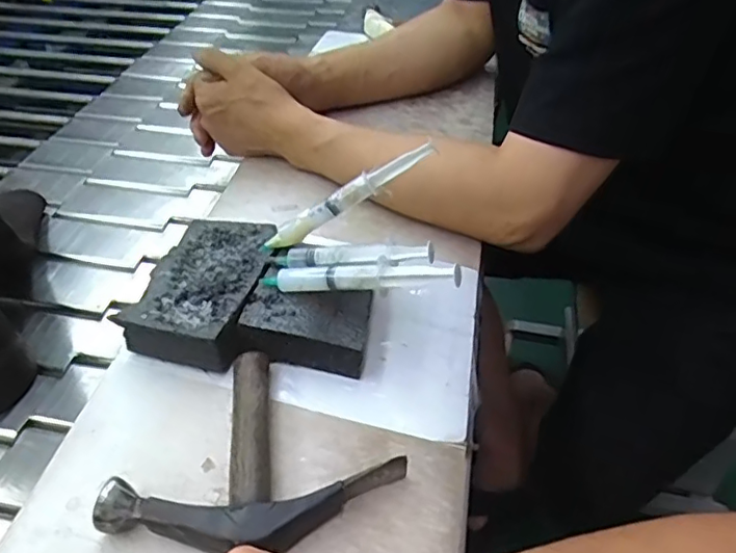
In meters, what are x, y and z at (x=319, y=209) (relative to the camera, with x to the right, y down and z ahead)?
(-0.036, -0.050, 0.458)

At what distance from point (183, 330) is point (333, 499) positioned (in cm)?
15.2

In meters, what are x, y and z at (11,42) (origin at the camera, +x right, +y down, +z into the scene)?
(-0.612, -0.403, 1.050)

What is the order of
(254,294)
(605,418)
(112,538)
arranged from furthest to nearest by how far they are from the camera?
(605,418)
(254,294)
(112,538)

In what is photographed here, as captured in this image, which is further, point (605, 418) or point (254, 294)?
point (605, 418)

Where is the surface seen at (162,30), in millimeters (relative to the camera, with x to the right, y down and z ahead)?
(-352, -421, 1048)

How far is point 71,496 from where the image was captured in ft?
1.171

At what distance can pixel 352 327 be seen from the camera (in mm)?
420

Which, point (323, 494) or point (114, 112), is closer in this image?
point (323, 494)

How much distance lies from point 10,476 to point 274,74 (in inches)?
16.74

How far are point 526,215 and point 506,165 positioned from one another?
0.043 m

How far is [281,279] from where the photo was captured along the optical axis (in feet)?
1.434

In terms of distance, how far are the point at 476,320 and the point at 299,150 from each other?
0.243 metres

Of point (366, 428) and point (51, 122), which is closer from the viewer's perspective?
point (366, 428)

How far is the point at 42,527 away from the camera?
1.131 feet

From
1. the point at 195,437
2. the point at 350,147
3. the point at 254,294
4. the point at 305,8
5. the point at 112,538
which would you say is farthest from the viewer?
the point at 305,8

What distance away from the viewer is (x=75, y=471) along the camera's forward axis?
0.370 metres

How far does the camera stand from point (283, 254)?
0.460m

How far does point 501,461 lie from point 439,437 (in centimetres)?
61.5

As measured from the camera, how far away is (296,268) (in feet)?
1.465

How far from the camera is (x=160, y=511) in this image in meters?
0.333

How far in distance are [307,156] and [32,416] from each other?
0.319 metres

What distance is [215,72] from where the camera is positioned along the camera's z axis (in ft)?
1.968
